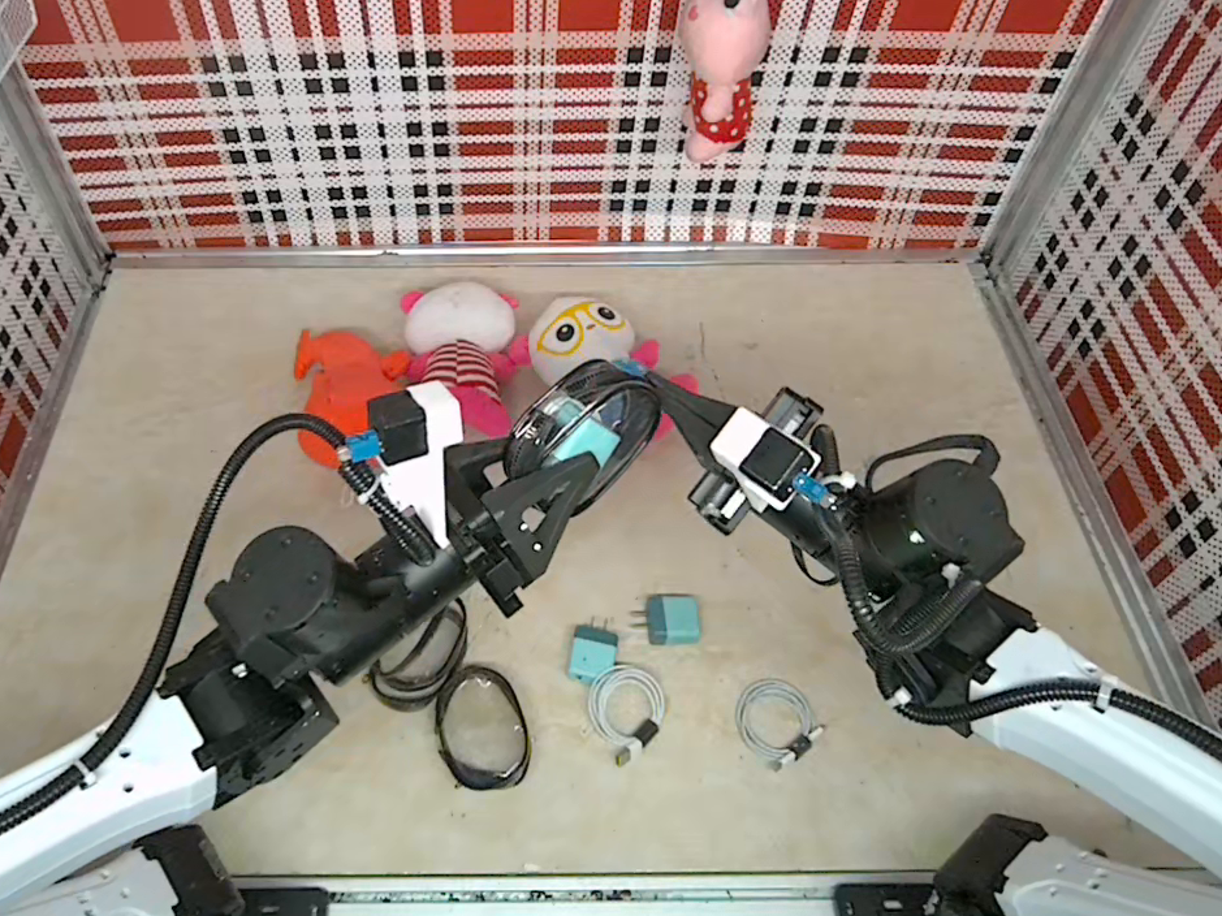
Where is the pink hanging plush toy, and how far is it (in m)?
(726, 12), 0.914 m
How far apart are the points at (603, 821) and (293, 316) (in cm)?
67.8
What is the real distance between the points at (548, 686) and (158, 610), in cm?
43.8
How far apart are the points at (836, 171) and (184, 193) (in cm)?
82.6
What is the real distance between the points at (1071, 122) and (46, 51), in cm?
114.5
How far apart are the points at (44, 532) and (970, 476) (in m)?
0.88
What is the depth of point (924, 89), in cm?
109.9
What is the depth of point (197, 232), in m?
1.26
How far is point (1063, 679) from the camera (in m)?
0.53
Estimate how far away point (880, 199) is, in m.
1.23
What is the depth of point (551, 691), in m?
0.88
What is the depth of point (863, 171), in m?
1.20
